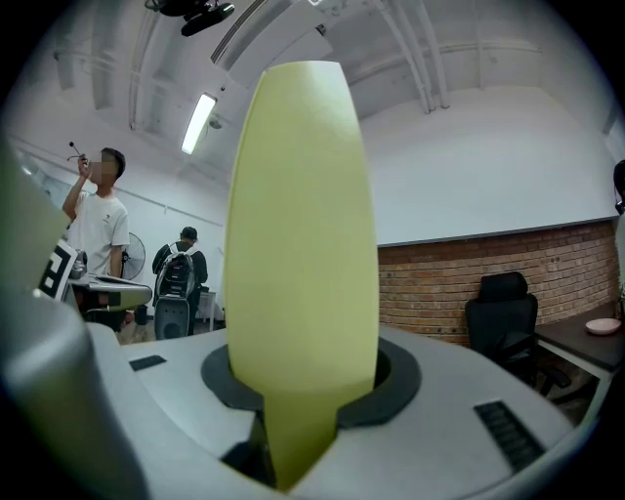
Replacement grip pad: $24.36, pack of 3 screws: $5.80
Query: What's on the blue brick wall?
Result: The brick wall is reddish-brown, not blue.
Query: I want to know how far point column 254, row 146 is from the camera. Use a full sentence.
Result: The range from the camera to point column 254, row 146 is 6.1 cm.
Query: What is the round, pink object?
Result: A shallow dish.
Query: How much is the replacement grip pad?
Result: The replacement grip pad costs $24.36.
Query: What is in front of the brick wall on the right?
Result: It is an office chair.
